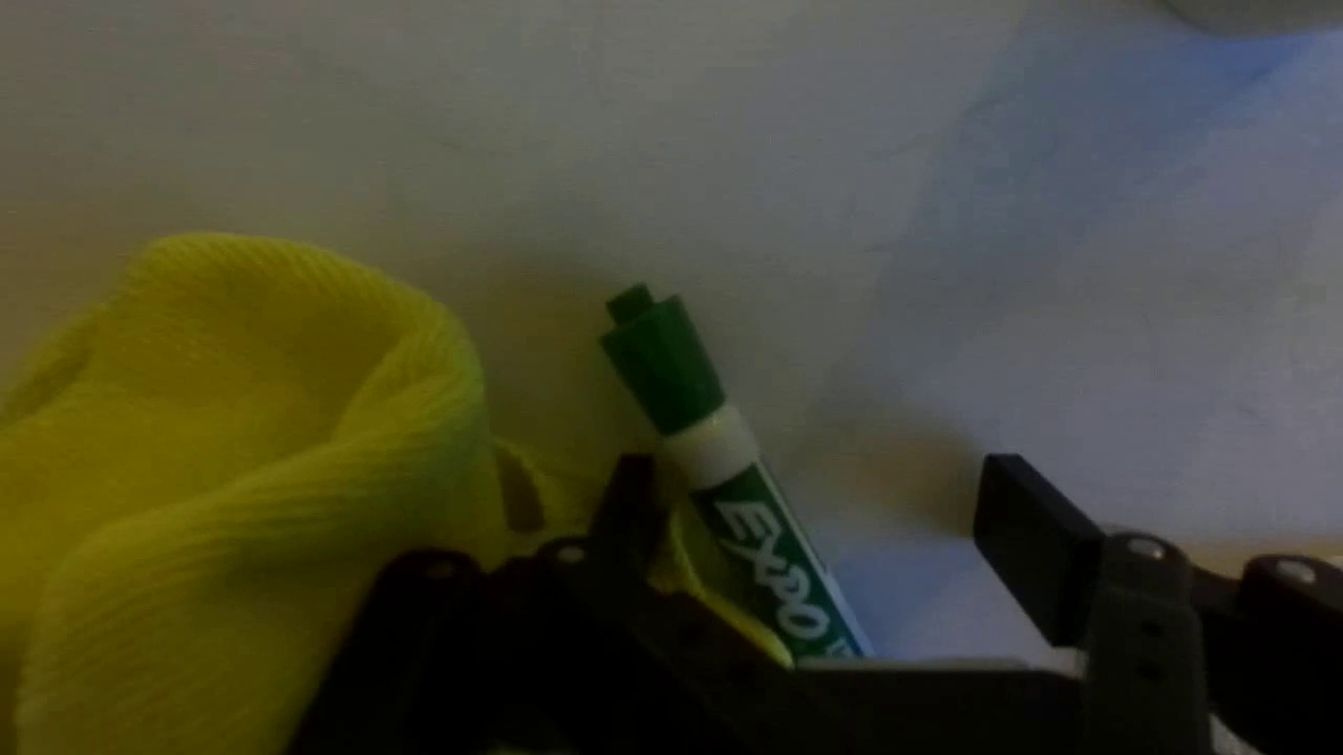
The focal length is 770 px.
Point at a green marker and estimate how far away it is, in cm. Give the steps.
Pixel: (771, 545)
Opposite edges: (693, 501), (763, 463)
Size in the image = √((763 - 693)² + (501 - 463)²) = 80 px
Physical size ≈ 1.5 cm
Depth = focal length · physical size / size in the image = 770 · 1.5 / 80 = 14.4 cm
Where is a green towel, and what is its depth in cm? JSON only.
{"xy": [242, 452], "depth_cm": 12.4}
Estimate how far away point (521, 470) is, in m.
0.156
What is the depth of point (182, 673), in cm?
8.9
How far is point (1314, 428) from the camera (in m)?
0.166
